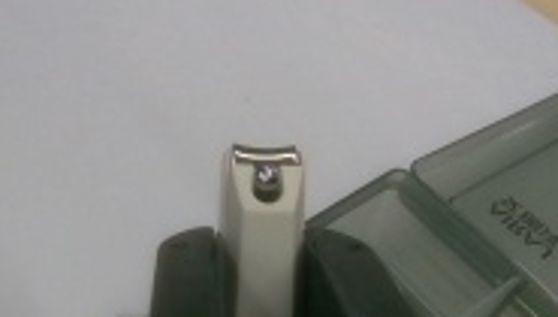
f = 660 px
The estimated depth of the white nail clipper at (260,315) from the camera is 87 mm.
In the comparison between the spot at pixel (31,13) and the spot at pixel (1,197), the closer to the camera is the spot at pixel (1,197).
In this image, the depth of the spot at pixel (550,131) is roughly 282 mm.
